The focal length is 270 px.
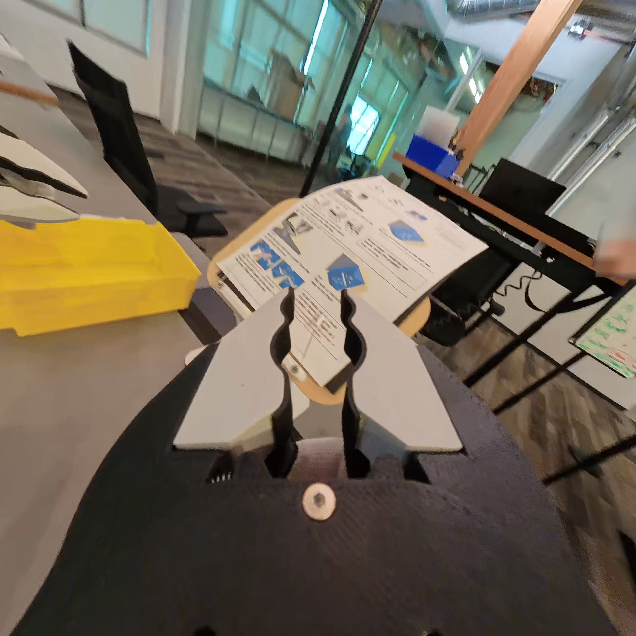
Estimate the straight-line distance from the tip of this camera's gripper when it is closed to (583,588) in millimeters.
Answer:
131

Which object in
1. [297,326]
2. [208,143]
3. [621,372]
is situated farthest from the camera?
[208,143]

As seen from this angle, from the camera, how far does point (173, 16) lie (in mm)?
3672

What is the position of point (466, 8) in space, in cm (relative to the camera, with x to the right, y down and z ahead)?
(140.7, -293.1, 252.7)

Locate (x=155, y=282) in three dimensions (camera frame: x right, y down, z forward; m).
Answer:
(-0.302, -0.067, 0.497)

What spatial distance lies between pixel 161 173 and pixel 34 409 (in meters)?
3.391

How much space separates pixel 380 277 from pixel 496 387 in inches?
107.26

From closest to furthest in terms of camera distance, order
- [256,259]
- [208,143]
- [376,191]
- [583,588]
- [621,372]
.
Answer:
[583,588], [256,259], [376,191], [621,372], [208,143]

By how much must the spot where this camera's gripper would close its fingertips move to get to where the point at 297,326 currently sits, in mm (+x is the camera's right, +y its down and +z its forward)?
(-31, 27, 254)

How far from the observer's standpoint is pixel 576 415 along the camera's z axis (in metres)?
2.760

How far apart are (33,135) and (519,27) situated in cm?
412.5

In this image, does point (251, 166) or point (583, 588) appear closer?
point (583, 588)

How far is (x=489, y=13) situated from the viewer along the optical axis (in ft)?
8.111

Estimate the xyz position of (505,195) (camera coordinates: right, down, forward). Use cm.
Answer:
(94.3, -61.5, 134.0)

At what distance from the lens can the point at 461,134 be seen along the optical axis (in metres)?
2.115

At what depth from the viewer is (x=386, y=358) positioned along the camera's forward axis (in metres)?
0.088

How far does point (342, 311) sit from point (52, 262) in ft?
2.260

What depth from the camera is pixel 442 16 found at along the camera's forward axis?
9.380 feet

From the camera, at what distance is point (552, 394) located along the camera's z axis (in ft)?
9.505

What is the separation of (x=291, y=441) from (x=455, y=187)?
133.2cm

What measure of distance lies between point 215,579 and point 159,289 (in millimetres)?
566

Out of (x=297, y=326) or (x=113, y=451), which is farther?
(x=297, y=326)

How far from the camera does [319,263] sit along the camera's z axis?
0.442 m

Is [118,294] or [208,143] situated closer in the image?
[118,294]

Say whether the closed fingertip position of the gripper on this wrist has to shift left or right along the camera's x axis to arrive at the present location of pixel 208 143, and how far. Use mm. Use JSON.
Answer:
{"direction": "left", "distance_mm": 1936}

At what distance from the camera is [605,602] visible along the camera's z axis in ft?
4.269

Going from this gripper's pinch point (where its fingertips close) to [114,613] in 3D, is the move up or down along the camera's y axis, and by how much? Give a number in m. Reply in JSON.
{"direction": "down", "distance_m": 0.056}
